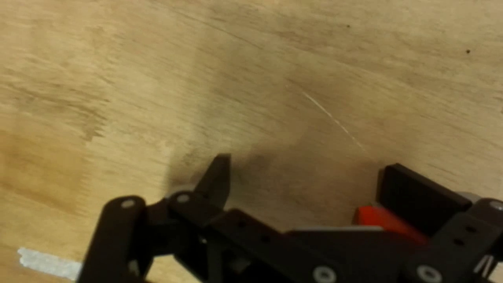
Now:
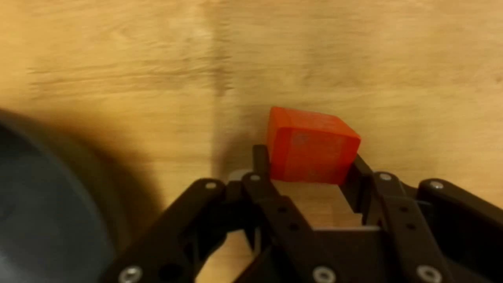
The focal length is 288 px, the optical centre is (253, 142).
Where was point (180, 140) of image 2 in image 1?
[29, 172]
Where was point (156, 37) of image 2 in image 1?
[25, 46]
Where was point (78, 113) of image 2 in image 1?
out of view
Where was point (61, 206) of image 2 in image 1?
out of view
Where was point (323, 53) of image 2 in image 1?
[215, 136]
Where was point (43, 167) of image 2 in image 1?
out of view
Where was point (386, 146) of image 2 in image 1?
hidden
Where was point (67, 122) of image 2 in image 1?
out of view
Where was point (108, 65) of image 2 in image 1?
out of view
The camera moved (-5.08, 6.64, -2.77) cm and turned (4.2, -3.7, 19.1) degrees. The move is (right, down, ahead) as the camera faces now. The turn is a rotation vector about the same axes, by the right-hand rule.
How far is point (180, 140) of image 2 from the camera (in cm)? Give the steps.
In image 1: (29, 172)
Lens distortion: small
Corrected for the turn = (29, 172) rotated by (-4.2, 3.7, -19.1) degrees = (78, 259)
Disparity in y = 259 - 140 = 119 px
Pixels from centre = 259 - 142 = 117 px
Depth = (focal length * move down - pixels from centre * move ahead) / disparity = (288 * 6.64 - 117 * (-2.77)) / 119 = (1912.32 - (-324.09)) / 119 = 2236.41 / 119 = 18.8 cm
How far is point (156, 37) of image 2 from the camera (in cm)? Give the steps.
In image 1: (25, 46)
Lens distortion: small
Corrected for the turn = (25, 46) rotated by (-4.2, 3.7, -19.1) degrees = (42, 144)
Disparity in x = 42 - 156 = -114 px
Pixels from centre = 42 - 253 = -211 px
Depth = (focal length * move right - pixels from centre * move ahead) / disparity = (288 * (-5.08) - (-211) * (-2.77)) / (-114) = (-1463.04 - 584.47) / (-114) = -2047.51 / (-114) = 18.0 cm
